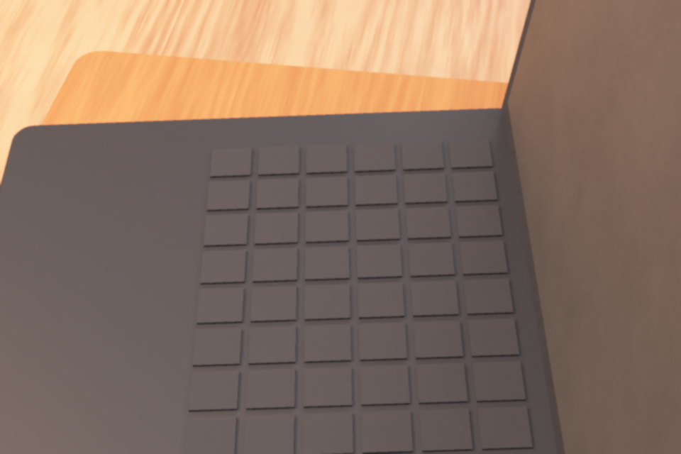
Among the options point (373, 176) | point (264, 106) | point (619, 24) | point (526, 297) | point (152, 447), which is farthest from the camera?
point (264, 106)

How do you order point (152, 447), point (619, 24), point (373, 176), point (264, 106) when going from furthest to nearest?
point (264, 106)
point (373, 176)
point (152, 447)
point (619, 24)

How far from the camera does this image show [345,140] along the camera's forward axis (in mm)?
515

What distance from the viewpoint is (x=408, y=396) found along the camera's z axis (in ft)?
1.38

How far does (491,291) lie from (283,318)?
7.4cm

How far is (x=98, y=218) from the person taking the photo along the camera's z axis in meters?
0.49

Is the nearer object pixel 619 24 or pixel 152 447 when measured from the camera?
pixel 619 24

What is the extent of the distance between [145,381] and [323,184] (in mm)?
112

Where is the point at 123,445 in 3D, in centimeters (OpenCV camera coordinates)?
(-7.0, 7.1, 41.3)

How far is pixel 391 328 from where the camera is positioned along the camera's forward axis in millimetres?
443

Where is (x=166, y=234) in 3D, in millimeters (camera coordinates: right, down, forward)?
(-66, 3, 481)

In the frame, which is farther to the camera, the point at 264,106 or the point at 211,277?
the point at 264,106

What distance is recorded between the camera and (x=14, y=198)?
498 mm

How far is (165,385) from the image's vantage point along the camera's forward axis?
0.43m

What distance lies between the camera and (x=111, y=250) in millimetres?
476

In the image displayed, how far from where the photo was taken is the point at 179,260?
0.47 m

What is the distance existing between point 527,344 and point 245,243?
4.40 inches

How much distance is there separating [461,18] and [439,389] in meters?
0.23

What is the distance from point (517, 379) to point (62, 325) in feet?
0.53

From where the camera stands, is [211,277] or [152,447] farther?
[211,277]

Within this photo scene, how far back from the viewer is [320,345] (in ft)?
1.44

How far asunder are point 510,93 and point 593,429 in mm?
182

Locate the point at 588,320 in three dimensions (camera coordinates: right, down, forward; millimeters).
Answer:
(74, 28, 380)
